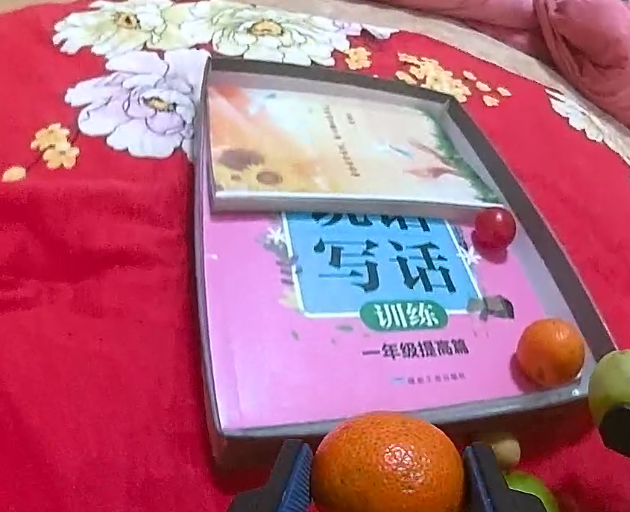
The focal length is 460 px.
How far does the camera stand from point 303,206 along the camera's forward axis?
0.894 feet

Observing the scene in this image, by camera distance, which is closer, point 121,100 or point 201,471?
point 201,471

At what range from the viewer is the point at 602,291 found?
1.000 ft

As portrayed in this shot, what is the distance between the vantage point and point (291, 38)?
0.451 m

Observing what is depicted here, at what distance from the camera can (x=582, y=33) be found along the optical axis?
23.37 inches

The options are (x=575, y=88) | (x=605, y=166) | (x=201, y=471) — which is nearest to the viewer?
(x=201, y=471)

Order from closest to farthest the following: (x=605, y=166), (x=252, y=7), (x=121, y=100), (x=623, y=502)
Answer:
(x=623, y=502), (x=121, y=100), (x=605, y=166), (x=252, y=7)

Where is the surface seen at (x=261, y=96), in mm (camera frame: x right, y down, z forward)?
(-45, -127, 350)

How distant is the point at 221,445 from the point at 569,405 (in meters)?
0.173

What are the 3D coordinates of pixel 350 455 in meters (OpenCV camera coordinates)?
(0.007, 0.047, 0.102)

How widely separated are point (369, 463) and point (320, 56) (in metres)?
0.415

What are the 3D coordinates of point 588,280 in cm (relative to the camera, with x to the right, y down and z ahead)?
(20.7, 1.3, 30.7)

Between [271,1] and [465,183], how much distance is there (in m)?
0.424

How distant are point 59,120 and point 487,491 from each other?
0.330 m

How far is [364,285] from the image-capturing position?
0.820 feet

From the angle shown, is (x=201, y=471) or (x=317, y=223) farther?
(x=317, y=223)

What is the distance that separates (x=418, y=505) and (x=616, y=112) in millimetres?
788

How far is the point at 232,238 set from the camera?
0.252 m

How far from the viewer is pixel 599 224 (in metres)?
0.362

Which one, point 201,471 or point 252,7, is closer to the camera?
point 201,471

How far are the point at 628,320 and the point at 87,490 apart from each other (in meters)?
0.362

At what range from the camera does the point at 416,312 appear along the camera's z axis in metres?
0.245

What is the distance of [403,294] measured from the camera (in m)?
0.252
